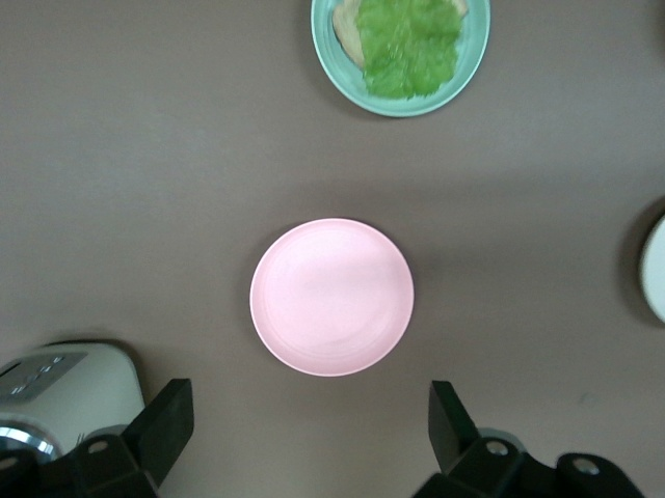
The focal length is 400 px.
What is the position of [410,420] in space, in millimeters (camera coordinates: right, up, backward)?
(105, -234, -560)

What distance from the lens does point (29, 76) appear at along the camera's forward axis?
1.426 feet

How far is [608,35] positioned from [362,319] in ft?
1.50

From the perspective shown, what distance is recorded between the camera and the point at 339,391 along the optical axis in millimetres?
542

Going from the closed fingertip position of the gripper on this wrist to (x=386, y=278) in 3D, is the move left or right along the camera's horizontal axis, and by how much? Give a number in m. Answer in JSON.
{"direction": "right", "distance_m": 0.074}

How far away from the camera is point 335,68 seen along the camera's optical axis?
451 mm

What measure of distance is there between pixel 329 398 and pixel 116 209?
14.15 inches

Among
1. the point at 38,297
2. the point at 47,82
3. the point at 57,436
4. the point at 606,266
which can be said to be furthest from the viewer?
the point at 606,266

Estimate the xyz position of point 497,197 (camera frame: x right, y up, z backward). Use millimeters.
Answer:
(204, 71, -508)

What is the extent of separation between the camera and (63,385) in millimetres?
394

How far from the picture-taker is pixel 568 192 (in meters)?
0.52

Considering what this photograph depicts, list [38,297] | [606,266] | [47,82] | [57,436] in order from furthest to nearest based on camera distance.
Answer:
[606,266] > [38,297] > [47,82] > [57,436]

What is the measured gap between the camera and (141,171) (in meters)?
0.46

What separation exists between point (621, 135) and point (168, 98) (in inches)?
21.85

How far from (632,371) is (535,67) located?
448mm

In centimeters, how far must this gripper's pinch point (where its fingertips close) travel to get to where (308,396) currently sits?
39.8

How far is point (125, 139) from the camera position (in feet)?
1.50

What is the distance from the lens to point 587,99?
494 mm

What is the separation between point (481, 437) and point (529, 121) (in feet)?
1.57

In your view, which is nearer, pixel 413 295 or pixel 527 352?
pixel 413 295

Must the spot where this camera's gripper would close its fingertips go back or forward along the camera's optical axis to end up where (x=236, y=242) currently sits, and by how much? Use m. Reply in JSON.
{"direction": "forward", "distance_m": 0.326}

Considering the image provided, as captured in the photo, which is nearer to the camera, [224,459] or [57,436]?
[57,436]

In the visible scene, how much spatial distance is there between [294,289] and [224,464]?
0.27 metres

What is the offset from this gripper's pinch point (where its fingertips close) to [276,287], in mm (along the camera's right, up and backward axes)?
(-63, 19, -336)

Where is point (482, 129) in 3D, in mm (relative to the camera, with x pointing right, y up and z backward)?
(179, 152, -490)

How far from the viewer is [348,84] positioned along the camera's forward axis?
0.46 meters

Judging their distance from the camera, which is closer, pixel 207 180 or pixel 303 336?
pixel 207 180
